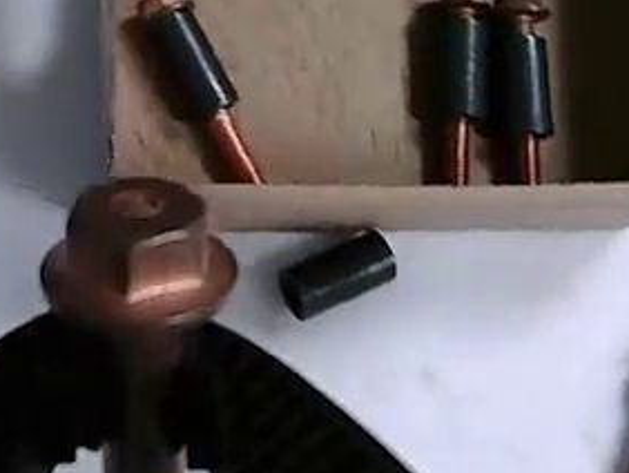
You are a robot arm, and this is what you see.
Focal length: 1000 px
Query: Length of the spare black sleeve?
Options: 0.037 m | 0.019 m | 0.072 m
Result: 0.037 m
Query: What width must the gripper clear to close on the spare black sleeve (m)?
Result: 0.018 m
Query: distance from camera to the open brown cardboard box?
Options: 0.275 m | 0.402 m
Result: 0.275 m
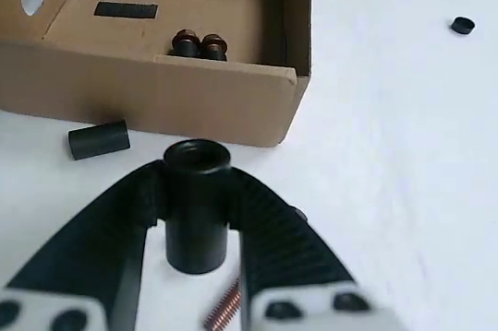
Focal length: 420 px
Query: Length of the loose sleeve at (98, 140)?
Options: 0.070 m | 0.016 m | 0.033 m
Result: 0.033 m
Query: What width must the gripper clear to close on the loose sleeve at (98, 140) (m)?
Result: 0.018 m
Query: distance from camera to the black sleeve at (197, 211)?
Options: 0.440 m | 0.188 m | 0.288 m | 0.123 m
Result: 0.123 m
